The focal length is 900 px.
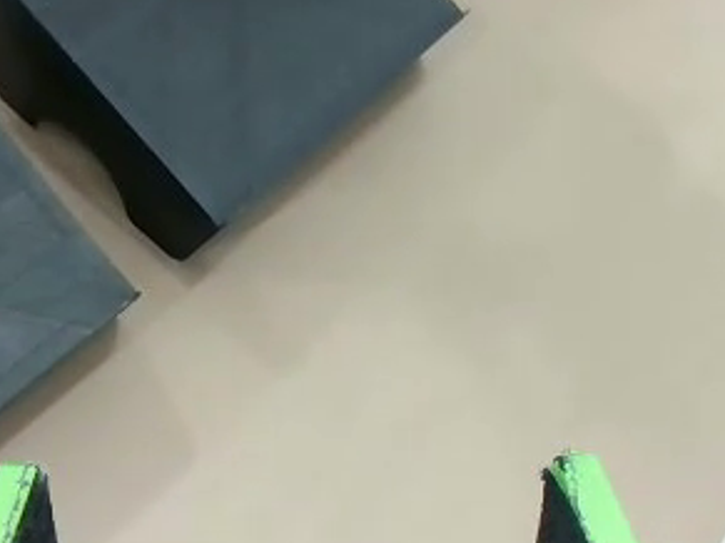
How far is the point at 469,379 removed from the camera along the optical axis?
49.1 centimetres

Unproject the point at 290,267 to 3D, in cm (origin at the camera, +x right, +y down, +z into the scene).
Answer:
(-3.9, -0.2, 49.1)

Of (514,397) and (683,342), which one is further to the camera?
(683,342)

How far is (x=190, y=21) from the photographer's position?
444mm

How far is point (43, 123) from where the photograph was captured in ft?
1.592

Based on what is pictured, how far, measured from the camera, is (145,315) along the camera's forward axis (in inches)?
18.09

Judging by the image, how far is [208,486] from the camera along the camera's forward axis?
43.1 centimetres

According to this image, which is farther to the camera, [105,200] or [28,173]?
[105,200]

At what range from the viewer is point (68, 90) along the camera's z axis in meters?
0.438

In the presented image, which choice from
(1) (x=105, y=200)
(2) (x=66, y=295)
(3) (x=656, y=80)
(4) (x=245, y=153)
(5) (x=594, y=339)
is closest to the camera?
(2) (x=66, y=295)

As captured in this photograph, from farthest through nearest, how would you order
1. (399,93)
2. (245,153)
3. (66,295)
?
1. (399,93)
2. (245,153)
3. (66,295)

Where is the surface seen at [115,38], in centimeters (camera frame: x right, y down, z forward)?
(-12.1, -11.5, 42.3)

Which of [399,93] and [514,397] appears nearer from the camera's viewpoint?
[514,397]

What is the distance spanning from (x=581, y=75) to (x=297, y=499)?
0.353 m

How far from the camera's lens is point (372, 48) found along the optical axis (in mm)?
491

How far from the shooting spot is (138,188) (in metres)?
0.452

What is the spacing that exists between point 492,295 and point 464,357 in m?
0.044

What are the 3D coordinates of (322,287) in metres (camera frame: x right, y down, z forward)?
(-0.021, 0.009, 0.491)

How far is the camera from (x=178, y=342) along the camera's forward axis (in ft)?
1.500

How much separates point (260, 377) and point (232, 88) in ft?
0.489

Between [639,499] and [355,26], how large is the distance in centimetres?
31.0

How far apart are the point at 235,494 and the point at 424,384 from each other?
0.119 meters

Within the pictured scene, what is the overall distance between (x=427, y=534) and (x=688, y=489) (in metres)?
0.165
